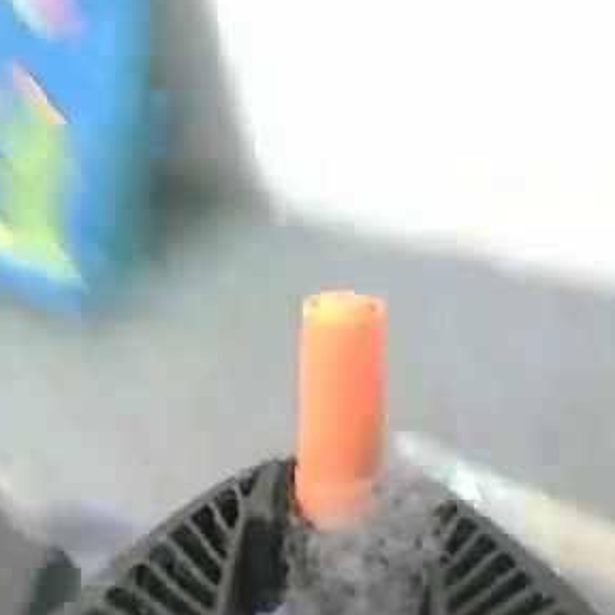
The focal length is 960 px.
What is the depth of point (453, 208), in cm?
61.2
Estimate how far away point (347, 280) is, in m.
0.627
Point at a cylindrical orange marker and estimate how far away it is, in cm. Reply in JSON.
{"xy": [342, 376], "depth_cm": 11.7}
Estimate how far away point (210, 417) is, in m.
0.548
